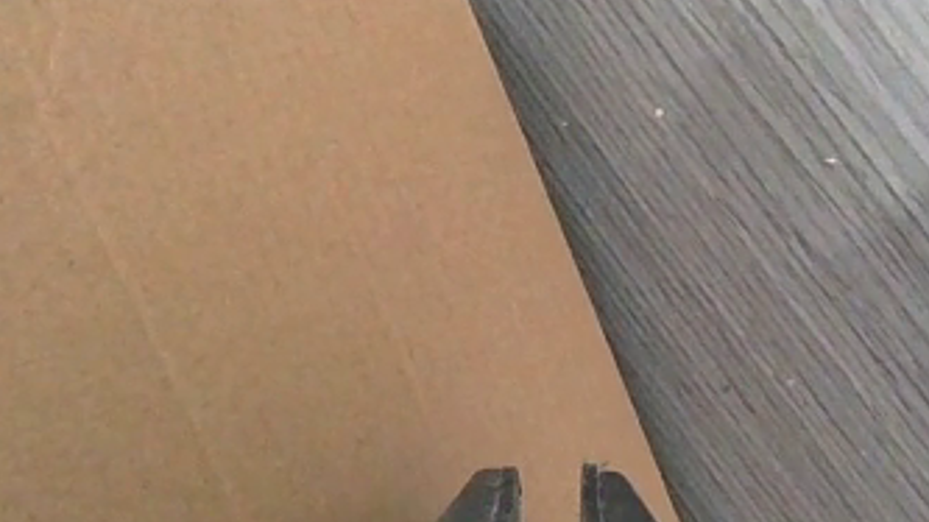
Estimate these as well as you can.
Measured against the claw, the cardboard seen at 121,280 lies left.
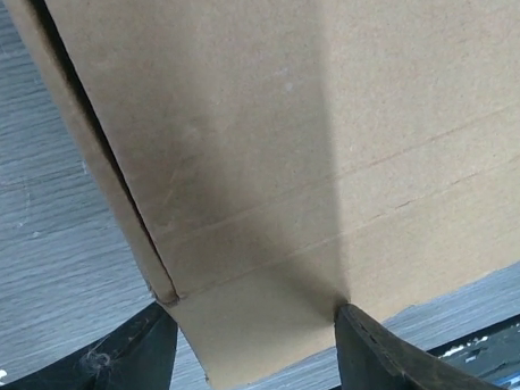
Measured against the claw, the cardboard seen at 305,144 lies right.
